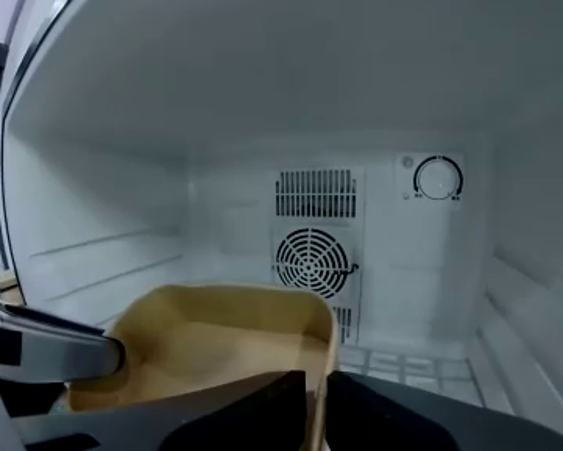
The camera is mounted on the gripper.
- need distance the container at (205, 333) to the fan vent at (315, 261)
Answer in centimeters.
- 12.6cm
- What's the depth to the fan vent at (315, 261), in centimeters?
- 23.7cm
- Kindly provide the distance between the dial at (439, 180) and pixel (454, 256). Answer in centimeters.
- 7.4cm
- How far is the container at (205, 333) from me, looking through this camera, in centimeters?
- 16.6cm
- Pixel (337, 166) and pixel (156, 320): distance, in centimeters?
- 21.2cm
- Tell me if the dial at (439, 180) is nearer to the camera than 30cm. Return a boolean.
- true
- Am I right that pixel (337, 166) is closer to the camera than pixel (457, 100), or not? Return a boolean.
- false
